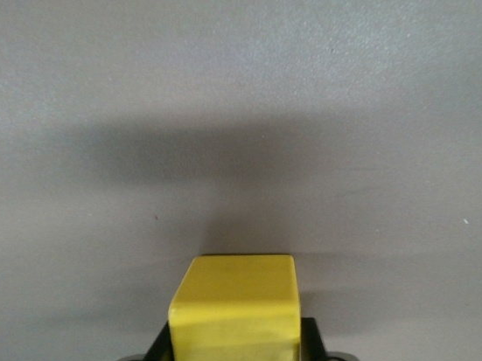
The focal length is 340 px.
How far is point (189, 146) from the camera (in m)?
0.152
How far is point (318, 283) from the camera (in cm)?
17.1
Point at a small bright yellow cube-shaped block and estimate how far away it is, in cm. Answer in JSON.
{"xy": [235, 306], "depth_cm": 12.7}
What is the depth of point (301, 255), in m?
0.167
